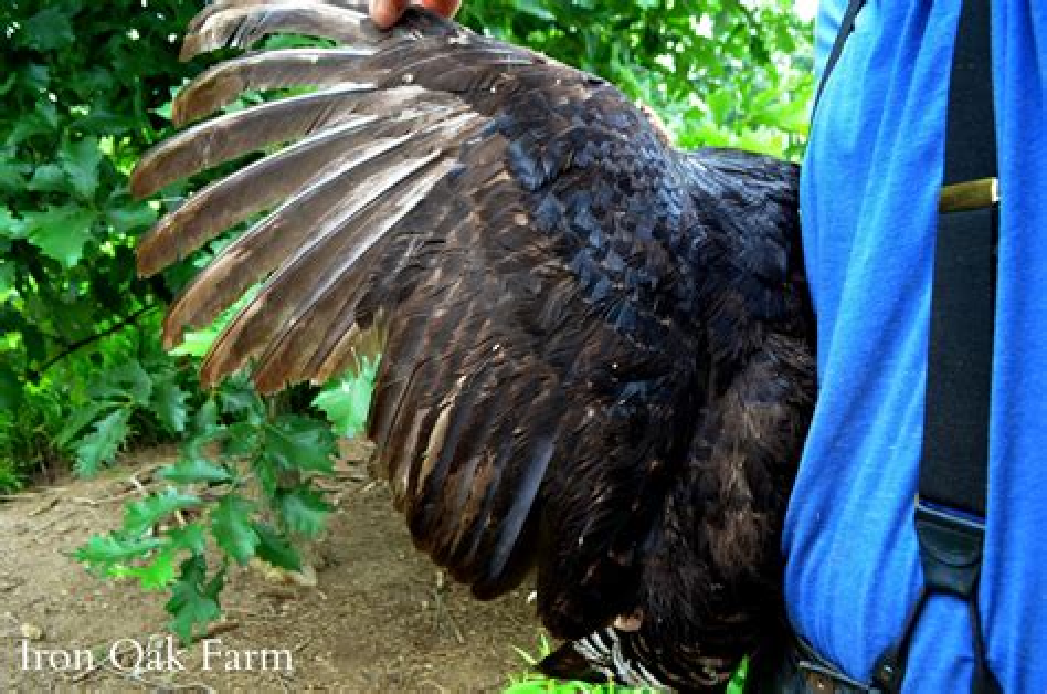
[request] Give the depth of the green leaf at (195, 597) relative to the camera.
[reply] Approx. 176.1 centimetres.
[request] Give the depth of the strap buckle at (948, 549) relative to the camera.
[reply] Approx. 109.3 centimetres.
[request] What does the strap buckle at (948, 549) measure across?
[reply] Approx. 4.4 centimetres.
